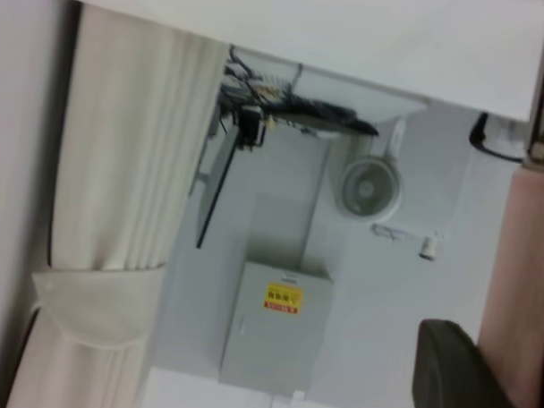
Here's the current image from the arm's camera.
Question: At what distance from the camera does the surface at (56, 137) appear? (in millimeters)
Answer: Its depth is about 718 mm.

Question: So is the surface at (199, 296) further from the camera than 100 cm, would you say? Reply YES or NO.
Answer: YES

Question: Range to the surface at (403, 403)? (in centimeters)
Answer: Looks like 309.2 cm.

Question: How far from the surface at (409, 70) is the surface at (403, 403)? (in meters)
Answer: Somewhere around 2.877 m.

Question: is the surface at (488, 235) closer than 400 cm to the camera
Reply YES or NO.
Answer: YES

